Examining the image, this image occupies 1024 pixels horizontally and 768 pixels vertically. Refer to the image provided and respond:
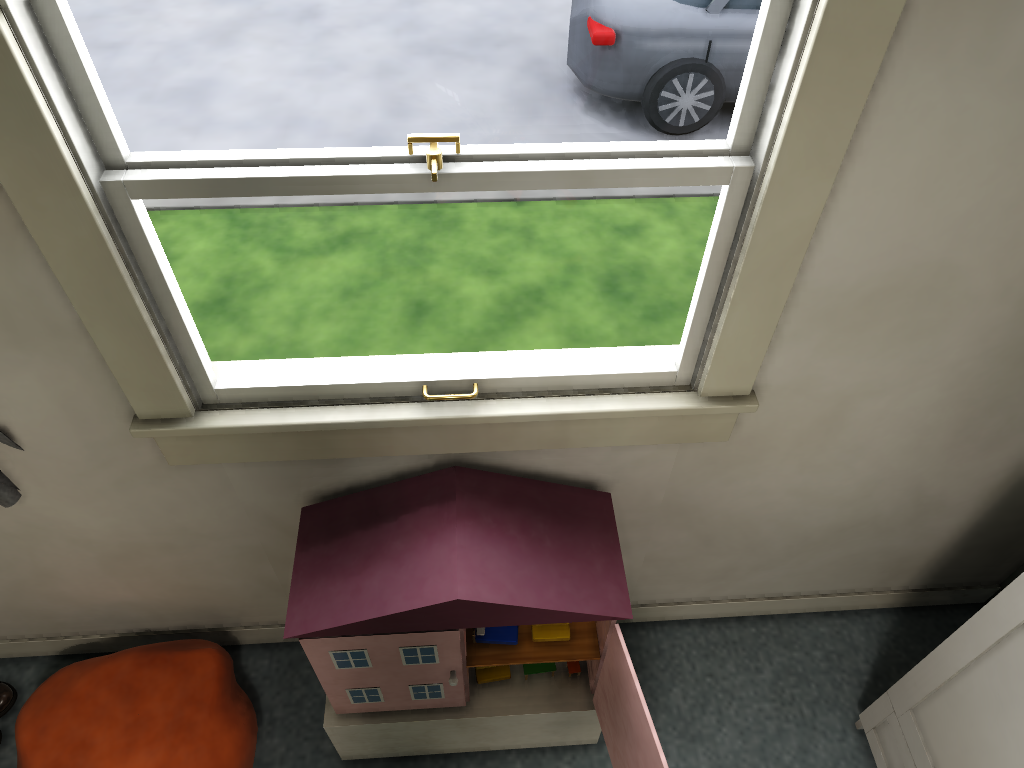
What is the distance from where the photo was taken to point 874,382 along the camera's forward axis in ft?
5.021

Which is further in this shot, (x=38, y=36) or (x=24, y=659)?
(x=24, y=659)

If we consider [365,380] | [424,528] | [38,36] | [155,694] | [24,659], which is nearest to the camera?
[38,36]

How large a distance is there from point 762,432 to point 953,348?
40.4cm

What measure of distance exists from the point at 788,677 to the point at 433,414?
151.1 cm

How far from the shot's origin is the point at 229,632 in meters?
2.210

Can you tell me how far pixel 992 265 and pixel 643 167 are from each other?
2.235 feet

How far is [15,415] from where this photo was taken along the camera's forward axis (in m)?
1.435

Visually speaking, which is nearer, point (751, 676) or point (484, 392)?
point (484, 392)

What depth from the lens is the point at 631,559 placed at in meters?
2.051

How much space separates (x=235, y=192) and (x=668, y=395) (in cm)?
88.5

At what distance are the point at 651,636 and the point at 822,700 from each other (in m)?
0.521

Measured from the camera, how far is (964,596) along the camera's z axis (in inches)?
93.04

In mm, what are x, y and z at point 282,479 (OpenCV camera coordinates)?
(-512, 213, 1654)

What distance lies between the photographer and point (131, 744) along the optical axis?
1.814 m

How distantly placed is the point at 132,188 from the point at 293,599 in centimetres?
87.9

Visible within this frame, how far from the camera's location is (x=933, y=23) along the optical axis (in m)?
0.971

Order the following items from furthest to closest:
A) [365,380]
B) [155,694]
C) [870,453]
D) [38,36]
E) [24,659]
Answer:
[24,659] > [155,694] > [870,453] > [365,380] > [38,36]

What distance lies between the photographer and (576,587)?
154.0 cm

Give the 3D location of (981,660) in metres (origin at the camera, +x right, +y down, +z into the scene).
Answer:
(1.003, 0.590, 1.583)

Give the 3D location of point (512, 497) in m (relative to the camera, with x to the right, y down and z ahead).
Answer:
(0.001, 0.249, 1.626)

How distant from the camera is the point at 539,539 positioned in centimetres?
158.2

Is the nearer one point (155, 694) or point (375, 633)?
point (375, 633)
